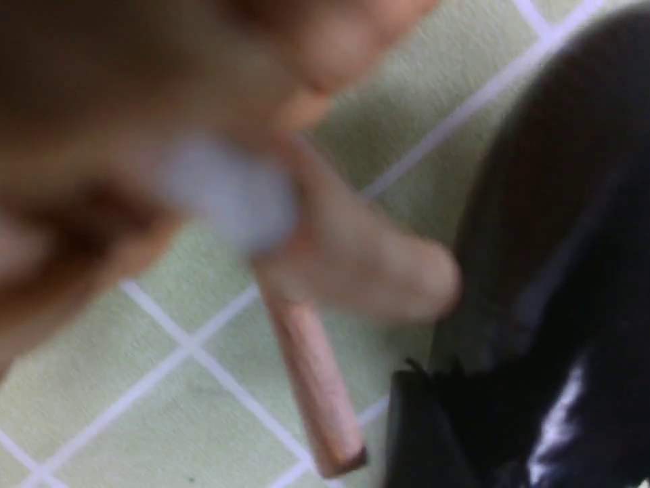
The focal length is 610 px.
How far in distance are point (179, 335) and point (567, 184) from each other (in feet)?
0.279

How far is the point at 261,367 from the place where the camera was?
0.135 metres

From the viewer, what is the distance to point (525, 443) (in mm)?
91

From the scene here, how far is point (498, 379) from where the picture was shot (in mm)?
94

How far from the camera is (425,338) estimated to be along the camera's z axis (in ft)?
0.436

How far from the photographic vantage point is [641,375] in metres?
0.087

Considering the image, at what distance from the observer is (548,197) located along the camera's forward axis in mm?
87

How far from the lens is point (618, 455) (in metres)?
0.093

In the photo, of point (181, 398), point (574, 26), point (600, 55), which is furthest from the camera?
point (181, 398)

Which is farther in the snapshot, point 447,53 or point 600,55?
point 447,53

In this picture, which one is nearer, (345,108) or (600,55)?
(600,55)

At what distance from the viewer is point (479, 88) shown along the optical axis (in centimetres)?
11.9

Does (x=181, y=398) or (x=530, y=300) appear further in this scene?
(x=181, y=398)

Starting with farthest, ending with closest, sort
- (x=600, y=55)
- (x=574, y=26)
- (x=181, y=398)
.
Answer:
(x=181, y=398), (x=574, y=26), (x=600, y=55)

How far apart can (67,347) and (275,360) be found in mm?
46

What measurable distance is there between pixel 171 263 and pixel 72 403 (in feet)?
0.137

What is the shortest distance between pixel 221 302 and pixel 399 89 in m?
0.057

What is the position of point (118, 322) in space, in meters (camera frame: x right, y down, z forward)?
(-0.045, 0.017, 0.131)

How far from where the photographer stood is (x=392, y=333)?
13.3 centimetres

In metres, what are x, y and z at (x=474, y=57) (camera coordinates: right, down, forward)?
(0.028, -0.035, 0.118)
